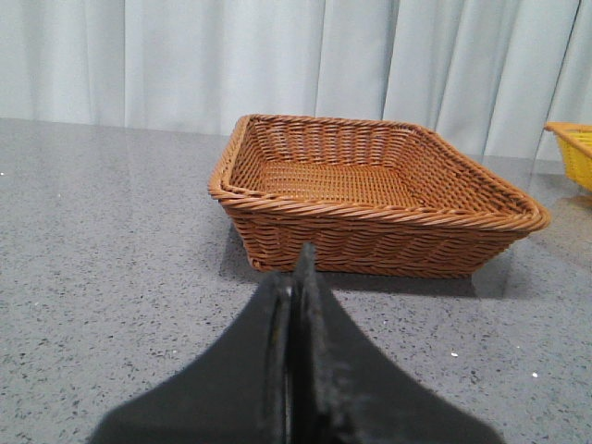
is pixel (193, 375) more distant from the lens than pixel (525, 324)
No
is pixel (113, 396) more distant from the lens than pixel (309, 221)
No
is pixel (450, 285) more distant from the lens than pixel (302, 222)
Yes
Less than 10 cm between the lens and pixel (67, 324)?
No
